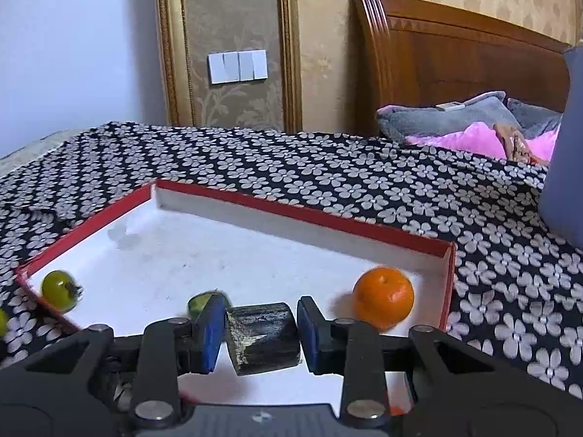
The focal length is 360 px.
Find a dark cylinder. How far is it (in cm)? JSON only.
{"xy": [262, 339], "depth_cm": 12.3}
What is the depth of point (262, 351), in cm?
12.1
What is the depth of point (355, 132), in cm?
124.6
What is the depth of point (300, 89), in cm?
107.8
